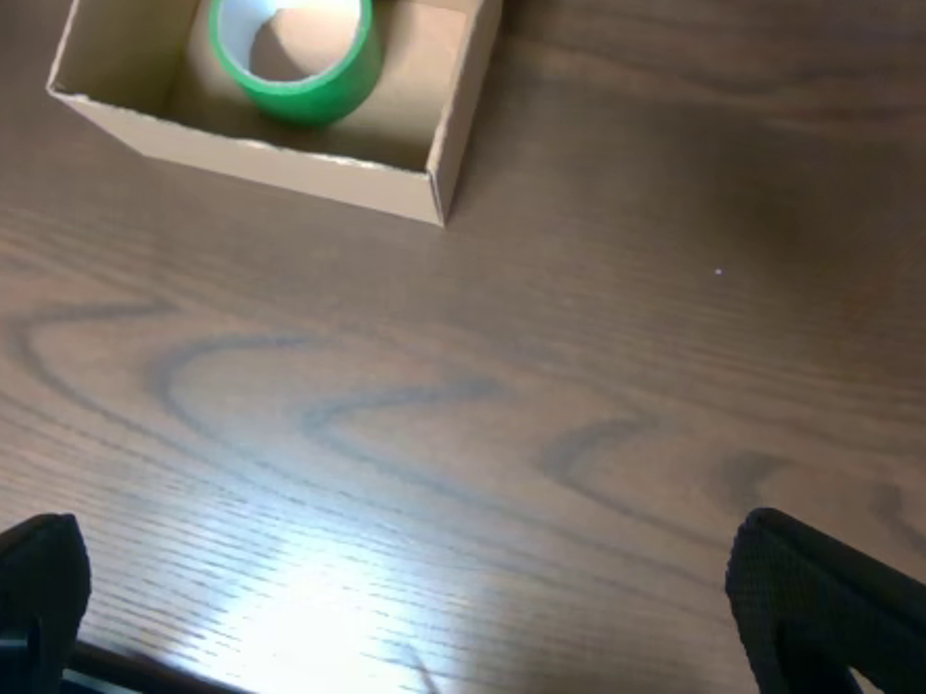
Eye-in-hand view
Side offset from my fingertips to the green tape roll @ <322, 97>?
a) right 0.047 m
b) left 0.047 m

b)

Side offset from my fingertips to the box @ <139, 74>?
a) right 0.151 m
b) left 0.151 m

b)

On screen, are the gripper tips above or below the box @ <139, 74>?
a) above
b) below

b)

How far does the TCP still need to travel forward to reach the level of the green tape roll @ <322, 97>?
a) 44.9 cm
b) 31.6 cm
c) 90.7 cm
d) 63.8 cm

b)

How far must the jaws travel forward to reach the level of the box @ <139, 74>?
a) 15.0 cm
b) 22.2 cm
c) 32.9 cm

c)

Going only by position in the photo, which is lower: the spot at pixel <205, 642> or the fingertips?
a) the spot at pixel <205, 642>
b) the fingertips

a)

